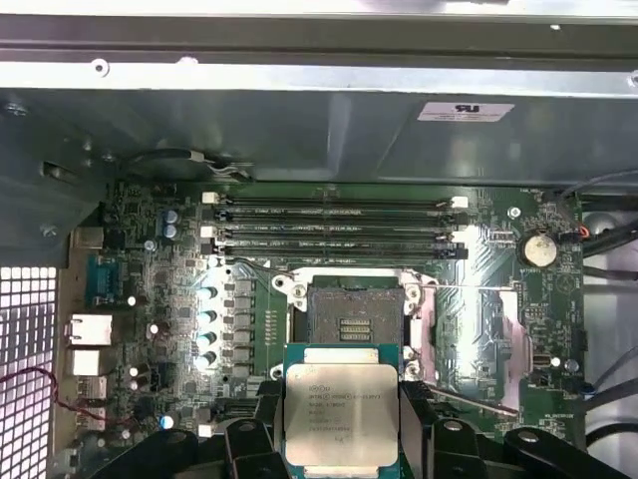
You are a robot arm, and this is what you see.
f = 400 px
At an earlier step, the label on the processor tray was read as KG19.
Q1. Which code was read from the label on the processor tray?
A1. The code was KG19.

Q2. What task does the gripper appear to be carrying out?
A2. It appears to be installing a processor into, or removing it from, the socket on a computer's main circuit board.

Q3. Which sits in front relative to the camera, the cpu @ [341, 404] or the motherboard @ [160, 300]? Reply in plain English.
A3. the cpu

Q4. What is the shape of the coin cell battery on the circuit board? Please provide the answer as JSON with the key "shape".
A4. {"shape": "round"}

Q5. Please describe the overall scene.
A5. The photo looks into a metal computer case containing a green circuit board with memory slots, a processor socket and a round battery. A black gripper at the bottom edge holds a processor with a silver-coloured lid. Dark cables run along the right side, and a perforated metal grille is visible at the left.

